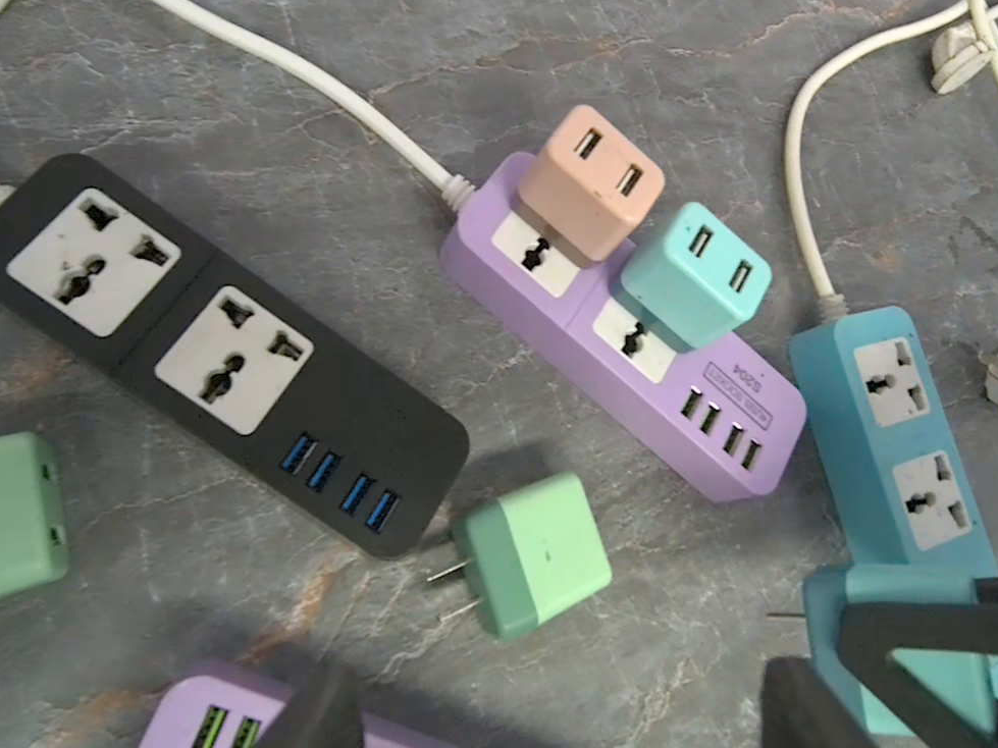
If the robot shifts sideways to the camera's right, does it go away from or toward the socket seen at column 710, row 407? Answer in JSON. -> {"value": "toward"}
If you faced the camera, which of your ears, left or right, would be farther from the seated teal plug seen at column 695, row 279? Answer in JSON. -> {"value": "right"}
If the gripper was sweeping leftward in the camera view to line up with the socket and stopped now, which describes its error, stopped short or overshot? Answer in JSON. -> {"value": "overshot"}
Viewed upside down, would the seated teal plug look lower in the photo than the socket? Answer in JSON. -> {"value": "yes"}
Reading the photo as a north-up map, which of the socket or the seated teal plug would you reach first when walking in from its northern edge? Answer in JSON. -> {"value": "the seated teal plug"}
